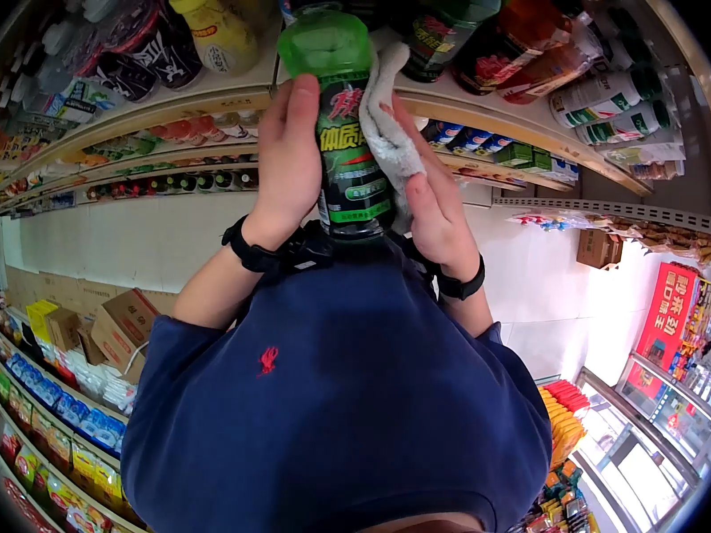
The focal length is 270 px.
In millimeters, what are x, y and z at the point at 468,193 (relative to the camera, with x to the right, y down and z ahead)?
(535, -340, 1182)

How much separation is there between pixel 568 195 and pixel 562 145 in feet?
1.273

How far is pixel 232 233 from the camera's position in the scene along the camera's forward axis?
0.236m

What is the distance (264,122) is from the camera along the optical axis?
190mm

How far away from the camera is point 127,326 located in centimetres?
107.0

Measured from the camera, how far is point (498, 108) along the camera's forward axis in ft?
1.000

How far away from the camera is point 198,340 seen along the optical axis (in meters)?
0.253

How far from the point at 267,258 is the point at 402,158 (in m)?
0.156

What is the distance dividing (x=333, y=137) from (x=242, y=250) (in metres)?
0.135

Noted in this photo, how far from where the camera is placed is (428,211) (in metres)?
0.205

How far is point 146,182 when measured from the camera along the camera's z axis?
0.922 metres

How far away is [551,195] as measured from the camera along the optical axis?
2.934 ft

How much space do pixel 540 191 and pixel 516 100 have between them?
0.916 metres

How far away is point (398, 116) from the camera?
20.1 centimetres

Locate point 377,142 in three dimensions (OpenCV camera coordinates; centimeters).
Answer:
(1.5, -7.8, 16.0)

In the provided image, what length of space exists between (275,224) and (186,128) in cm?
49.4

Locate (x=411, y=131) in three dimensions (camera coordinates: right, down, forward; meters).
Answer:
(0.047, -0.112, 0.204)
